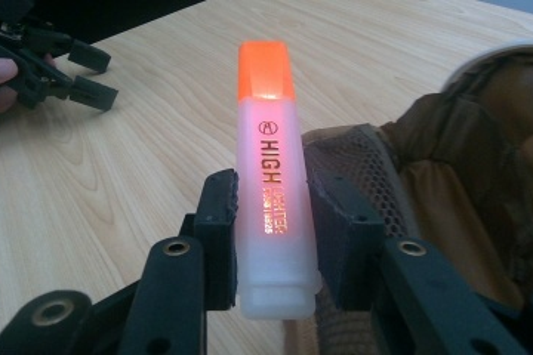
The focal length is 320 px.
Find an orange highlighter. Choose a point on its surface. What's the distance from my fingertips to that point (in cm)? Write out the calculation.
Where the fingertips would meet: at (272, 196), depth ≈ 11.2 cm
Orange highlighter: at (276, 249), depth ≈ 8.2 cm
Forward = object depth - fingertip depth = 8.2 - 11.2 = -3.0 cm
Right of the fingertips ≈ -0.1 cm
Down from the fingertips ≈ 1.2 cm
Total distance = √(forward² + right² + down²) = √((-3.0)² + (-0.1)² + 1.2²) = 3.2 cm
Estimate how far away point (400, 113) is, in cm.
28.1
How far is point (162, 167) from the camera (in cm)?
26.6
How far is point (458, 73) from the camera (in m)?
0.178
